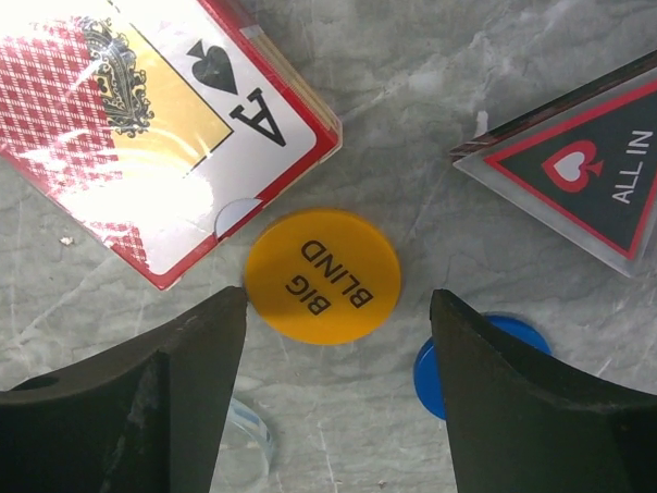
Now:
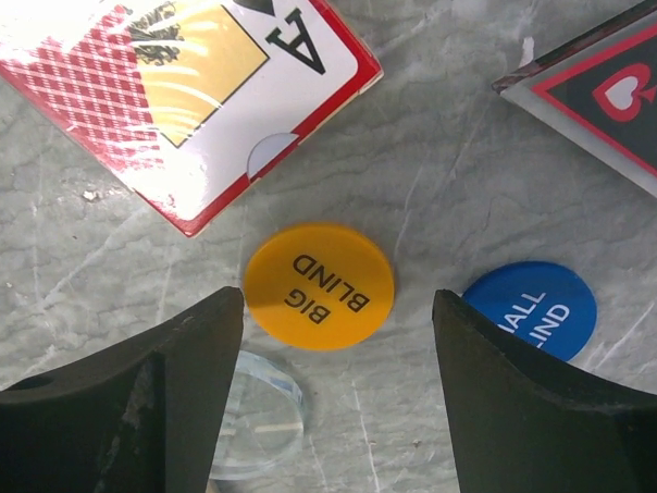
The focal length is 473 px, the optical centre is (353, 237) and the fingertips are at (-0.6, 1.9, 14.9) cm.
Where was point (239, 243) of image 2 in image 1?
[209, 289]
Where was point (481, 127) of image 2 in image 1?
[439, 191]
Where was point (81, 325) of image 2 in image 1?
[55, 360]
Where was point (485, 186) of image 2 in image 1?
[444, 244]
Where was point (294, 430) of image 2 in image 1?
[260, 468]
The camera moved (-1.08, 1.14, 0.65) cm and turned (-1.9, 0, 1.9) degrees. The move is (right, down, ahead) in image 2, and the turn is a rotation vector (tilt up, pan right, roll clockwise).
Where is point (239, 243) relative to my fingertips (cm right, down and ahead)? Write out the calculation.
Same point in image 1: (209, 289)
Lens distortion: small
With the camera's turn undone = (209, 289) rotated by (1.9, 0, -1.9) degrees = (211, 278)
Disparity in y = 278 − 243 = 35 px
Pixels from centre = 278 − 237 = 41 px
Depth = (focal length × move down − pixels from centre × move ahead) / disparity = (473 × 1.14 − 41 × 0.65) / 35 = (539.22 − 26.65) / 35 = 512.57 / 35 = 14.6 cm
Right of the camera = (x − centre x) × depth / focal length = (239 − 353) × 14.6 / 473 = -3.5 cm
Down from the camera = (y − centre y) × depth / focal length = (243 − 237) × 14.6 / 473 = 0.2 cm
Offset = (right, down, depth) − fingertips = (-3.5, 0.2, 14.6) − (-0.6, 1.9, 14.9) = (-2.9, -1.7, -0.3) cm
Would closing now pinch that exact spot? maybe
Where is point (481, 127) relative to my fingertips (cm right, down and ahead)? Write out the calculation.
Same point in image 1: (439, 191)
Lens distortion: small
With the camera's turn undone = (439, 191) rotated by (1.9, 0, -1.9) degrees = (437, 172)
Disparity in y = 172 − 127 = 45 px
Pixels from centre = 172 − 237 = -65 px
Depth = (focal length × move down − pixels from centre × move ahead) / disparity = (473 × 1.14 − (-65) × 0.65) / 45 = (539.22 − (-42.25)) / 45 = 581.47 / 45 = 12.9 cm
Right of the camera = (x − centre x) × depth / focal length = (481 − 353) × 12.9 / 473 = 3.5 cm
Down from the camera = (y − centre y) × depth / focal length = (127 − 237) × 12.9 / 473 = -3.0 cm
Offset = (right, down, depth) − fingertips = (3.5, -3.0, 12.9) − (-0.6, 1.9, 14.9) = (4.1, -4.9, -2.0) cm
Would closing now pinch that exact spot? no
